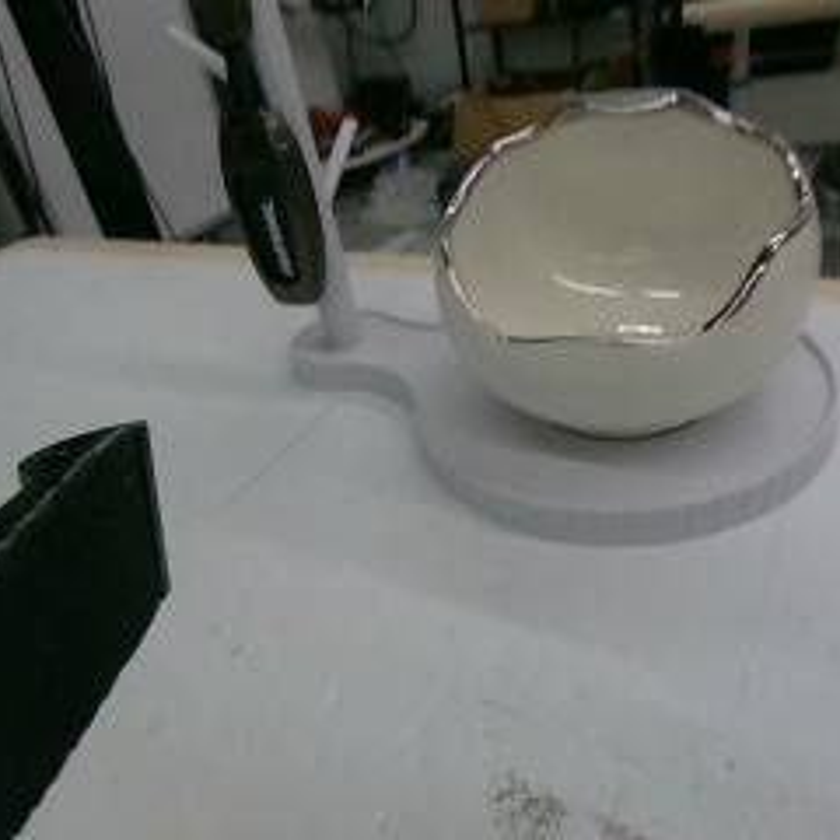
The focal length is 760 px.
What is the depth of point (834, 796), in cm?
17.6
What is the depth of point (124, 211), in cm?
148.9
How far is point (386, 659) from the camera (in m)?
0.232
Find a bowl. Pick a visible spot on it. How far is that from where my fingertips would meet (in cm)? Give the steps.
Where the fingertips would meet: at (500, 463), depth ≈ 11.2 cm
Bowl: at (628, 267), depth ≈ 32.1 cm
Forward = object depth − fingertip depth = 32.1 − 11.2 = 20.9 cm
Right of the fingertips ≈ 7.1 cm
Down from the fingertips ≈ -7.0 cm
Straight-line distance = √(forward² + right² + down²) = √(20.9² + 7.1² + (-7.0)²) = 23.2 cm
